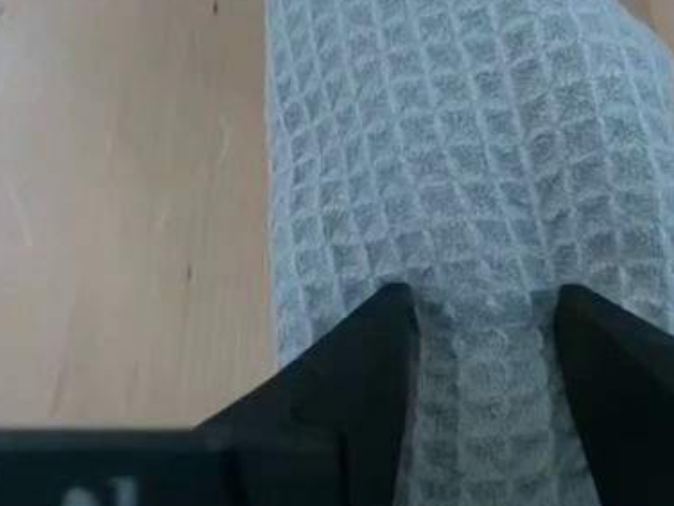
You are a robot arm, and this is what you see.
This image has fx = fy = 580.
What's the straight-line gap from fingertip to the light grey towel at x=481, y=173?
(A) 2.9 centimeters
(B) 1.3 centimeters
A
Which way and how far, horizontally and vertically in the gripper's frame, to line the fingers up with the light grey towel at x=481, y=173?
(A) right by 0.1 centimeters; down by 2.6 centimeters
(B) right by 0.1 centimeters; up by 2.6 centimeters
B
